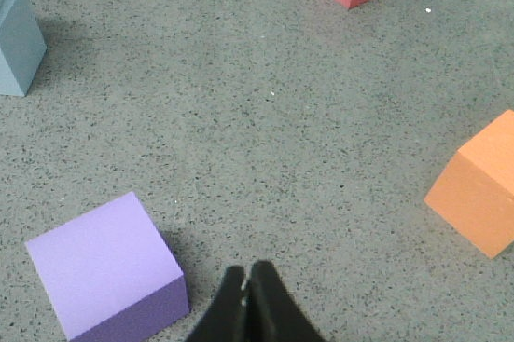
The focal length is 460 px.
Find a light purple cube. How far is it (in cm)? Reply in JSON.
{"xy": [107, 277], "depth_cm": 23.3}
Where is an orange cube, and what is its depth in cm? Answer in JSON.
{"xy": [494, 184], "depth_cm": 28.2}
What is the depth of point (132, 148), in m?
0.351
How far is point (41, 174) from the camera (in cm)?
33.3
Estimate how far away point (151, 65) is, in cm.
40.3
